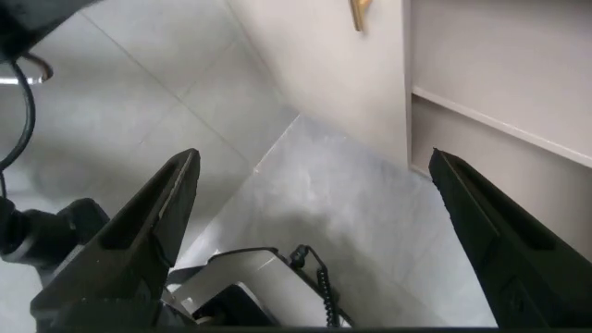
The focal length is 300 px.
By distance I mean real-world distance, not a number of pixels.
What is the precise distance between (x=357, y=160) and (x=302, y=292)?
0.468 m

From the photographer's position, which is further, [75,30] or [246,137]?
[246,137]

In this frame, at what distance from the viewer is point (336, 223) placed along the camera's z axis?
93.3 cm

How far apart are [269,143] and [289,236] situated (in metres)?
0.316

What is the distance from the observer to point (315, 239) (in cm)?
94.2

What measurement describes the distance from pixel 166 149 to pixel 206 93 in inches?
6.95

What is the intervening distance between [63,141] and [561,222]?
1028 mm

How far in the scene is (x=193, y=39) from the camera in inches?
26.50

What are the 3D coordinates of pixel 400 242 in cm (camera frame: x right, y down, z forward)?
(29.4, 21.3, 83.7)

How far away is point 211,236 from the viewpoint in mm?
1059

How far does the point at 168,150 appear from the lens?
0.789 metres

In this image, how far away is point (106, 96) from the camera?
0.622 meters

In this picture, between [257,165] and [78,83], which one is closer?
[78,83]

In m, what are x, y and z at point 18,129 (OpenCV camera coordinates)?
(-0.503, -0.065, 0.551)

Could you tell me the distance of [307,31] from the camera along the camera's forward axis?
0.528m

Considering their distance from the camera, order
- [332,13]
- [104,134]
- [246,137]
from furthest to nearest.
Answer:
[246,137]
[104,134]
[332,13]

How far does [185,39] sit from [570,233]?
0.895 meters

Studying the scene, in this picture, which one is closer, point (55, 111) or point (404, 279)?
point (55, 111)

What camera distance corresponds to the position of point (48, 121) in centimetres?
57.6

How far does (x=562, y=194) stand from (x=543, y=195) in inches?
1.27

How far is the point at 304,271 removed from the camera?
70.6 centimetres

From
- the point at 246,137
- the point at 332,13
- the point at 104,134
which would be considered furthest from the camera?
the point at 246,137

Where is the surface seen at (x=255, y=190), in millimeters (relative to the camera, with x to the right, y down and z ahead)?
(-139, 88, 1096)
